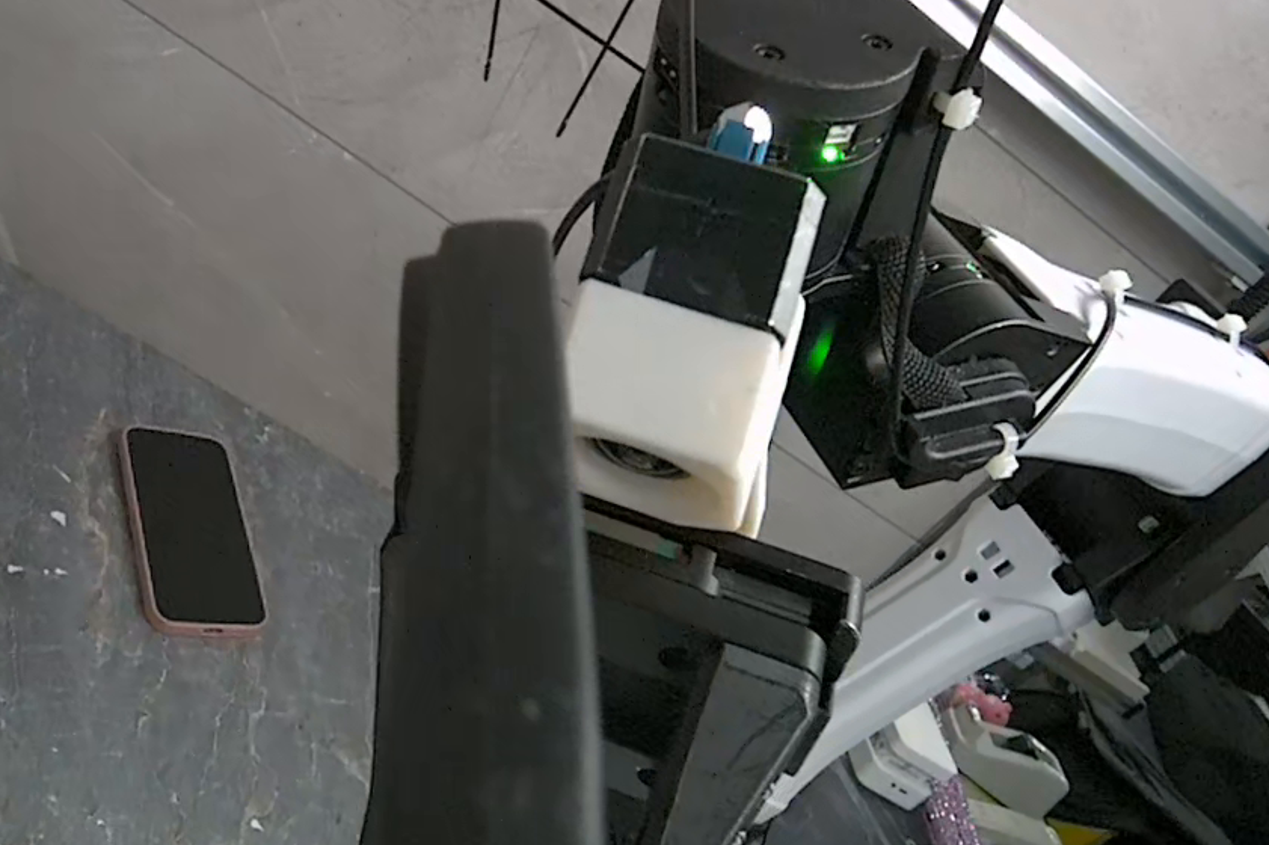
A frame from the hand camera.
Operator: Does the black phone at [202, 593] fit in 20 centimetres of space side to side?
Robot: Yes
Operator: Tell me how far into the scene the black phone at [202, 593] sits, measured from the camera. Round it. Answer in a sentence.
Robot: I'd say 61 centimetres.
